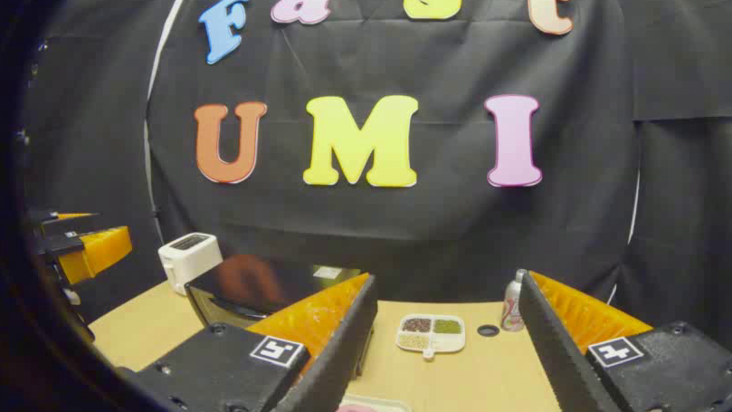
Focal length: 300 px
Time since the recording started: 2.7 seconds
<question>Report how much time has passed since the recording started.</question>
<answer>2.7 seconds have passed since the recording started.</answer>
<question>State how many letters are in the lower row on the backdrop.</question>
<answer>There are three letters in the lower row.</answer>
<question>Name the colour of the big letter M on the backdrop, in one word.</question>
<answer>Yellow</answer>
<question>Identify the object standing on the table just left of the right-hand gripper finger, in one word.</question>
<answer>Bottle</answer>
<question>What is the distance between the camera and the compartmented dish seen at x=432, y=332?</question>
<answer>24.6 in</answer>
